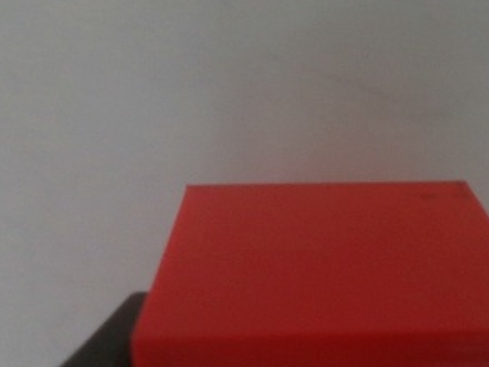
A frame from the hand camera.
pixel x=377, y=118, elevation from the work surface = 0 inches.
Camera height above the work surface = 6 inches.
